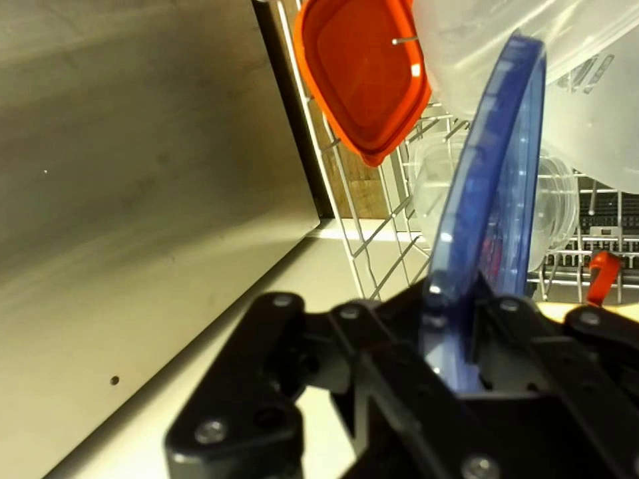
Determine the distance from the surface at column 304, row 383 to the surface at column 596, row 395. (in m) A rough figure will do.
Straight line: 0.05 meters.
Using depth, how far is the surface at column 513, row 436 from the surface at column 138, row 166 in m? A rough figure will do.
That's roughly 0.87 meters.
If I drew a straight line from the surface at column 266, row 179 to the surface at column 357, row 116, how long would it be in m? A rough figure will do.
~0.72 meters
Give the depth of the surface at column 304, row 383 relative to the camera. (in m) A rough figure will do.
Its depth is about 0.10 meters.
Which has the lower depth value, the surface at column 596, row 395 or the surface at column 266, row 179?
Should be the surface at column 596, row 395.
